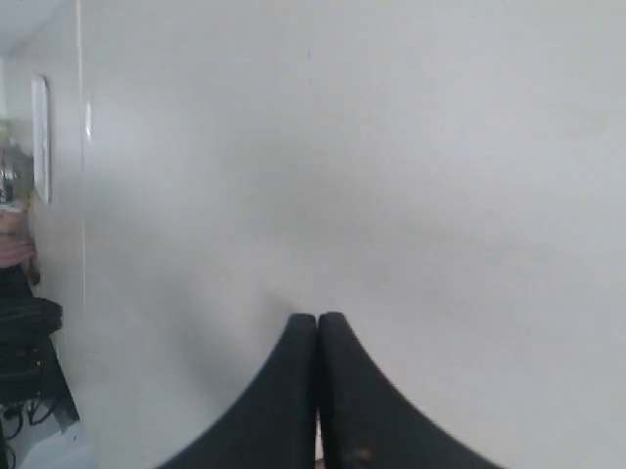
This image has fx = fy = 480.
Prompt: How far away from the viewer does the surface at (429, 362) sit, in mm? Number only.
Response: 221

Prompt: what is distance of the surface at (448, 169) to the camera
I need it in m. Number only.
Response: 0.204

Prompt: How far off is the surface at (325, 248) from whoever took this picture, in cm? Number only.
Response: 27.9

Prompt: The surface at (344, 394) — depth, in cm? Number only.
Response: 8.1

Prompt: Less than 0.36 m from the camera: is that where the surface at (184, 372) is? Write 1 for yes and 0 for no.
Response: 0

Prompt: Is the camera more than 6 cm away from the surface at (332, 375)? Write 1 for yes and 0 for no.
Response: 1

